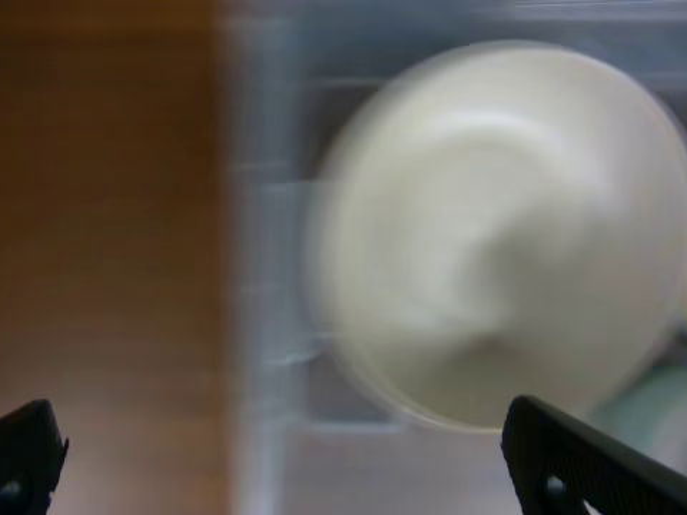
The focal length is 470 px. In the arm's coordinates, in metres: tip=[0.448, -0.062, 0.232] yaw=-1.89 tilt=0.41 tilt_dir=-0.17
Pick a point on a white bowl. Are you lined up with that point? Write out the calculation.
White bowl: at (510, 205)
Where the gripper would land: (307, 289)
Error right in the picture ≈ 0.130 m
Error up in the picture ≈ 0.060 m
Picture right, in the arm's axes = (cos(yaw), sin(yaw)) = (cos(-1.89), sin(-1.89)) = (-0.314, -0.949)
Picture up, in the arm's axes = (-sin(yaw), cos(yaw)) = (0.949, -0.314)
Move = error right · picture right + error up · picture up = 0.130 · (-0.314, -0.949) + 0.060 · (0.949, -0.314) = (0.016, -0.142) m
New position = tip + move = (0.448, -0.062) + (0.016, -0.142) = (0.464, -0.204) m
Distance to move = √(0.016² + (-0.142)²) = 0.143 m
Lined up (within 0.02 m)? 0.143 ≥ 0.02, so no
